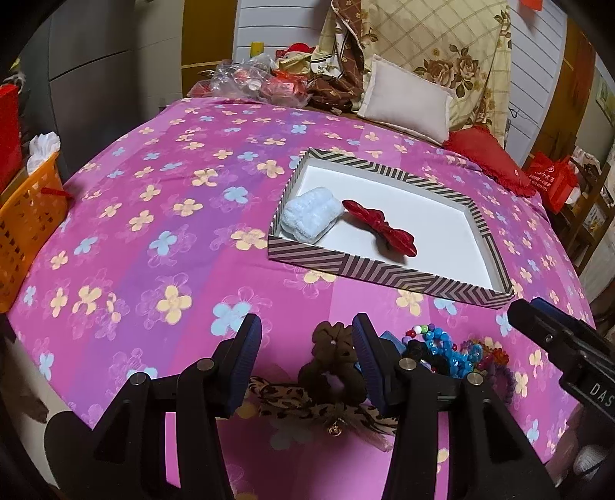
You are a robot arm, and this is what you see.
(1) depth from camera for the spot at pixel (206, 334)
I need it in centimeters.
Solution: The camera is 19.3 cm from the spot at pixel (206, 334).
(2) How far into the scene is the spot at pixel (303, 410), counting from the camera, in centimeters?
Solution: The depth is 14.5 cm.
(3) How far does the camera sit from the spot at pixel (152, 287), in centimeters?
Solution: 21.0 cm, roughly.
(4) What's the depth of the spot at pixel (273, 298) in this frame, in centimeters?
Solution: The depth is 22.8 cm.
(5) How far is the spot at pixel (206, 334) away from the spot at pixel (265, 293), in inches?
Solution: Close to 2.8 in.
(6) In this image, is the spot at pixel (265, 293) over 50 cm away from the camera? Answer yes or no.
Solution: no
